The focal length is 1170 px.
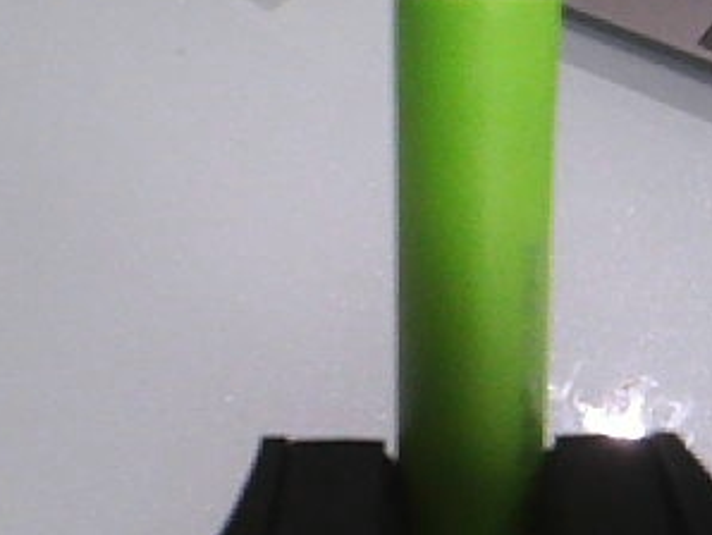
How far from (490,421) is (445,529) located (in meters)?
0.012

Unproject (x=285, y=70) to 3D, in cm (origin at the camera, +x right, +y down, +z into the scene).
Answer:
(-2.3, -6.4, 38.3)

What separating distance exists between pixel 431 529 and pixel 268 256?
23.0cm

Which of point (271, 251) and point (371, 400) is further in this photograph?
point (271, 251)

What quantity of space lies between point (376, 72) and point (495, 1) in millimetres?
288

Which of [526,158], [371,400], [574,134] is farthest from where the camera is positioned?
[574,134]

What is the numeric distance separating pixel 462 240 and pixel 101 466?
220 millimetres

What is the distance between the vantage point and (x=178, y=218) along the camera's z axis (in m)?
0.349

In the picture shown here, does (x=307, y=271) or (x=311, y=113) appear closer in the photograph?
(x=307, y=271)

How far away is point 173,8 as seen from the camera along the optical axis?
1.339ft

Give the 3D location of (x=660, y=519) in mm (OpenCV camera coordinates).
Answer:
(26, 22, 100)

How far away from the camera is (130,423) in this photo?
12.17 inches

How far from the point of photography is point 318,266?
33.3 cm

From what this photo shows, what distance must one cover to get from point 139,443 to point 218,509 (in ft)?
0.095

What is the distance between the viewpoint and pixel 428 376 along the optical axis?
0.349 feet

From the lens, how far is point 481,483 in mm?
109

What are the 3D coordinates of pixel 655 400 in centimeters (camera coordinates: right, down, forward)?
(7.6, 3.4, 29.6)

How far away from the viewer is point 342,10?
39.8 centimetres

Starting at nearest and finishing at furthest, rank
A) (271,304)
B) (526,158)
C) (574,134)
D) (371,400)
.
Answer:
(526,158) → (371,400) → (271,304) → (574,134)

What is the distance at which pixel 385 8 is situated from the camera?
0.396 metres

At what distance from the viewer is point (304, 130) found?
0.366 metres

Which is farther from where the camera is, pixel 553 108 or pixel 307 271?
pixel 307 271

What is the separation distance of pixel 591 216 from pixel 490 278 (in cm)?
23.9
